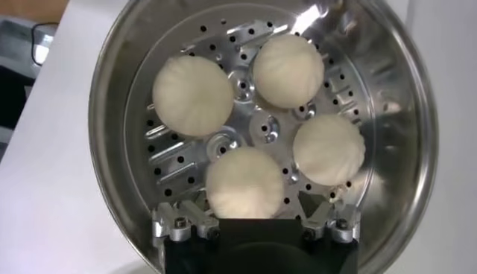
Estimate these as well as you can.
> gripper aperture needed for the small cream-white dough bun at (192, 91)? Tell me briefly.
To fit around the small cream-white dough bun at (192, 91), the fingers should spread 70 mm.
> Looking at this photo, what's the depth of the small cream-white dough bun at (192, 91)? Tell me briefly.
The small cream-white dough bun at (192, 91) lies at roughly 204 mm from the camera.
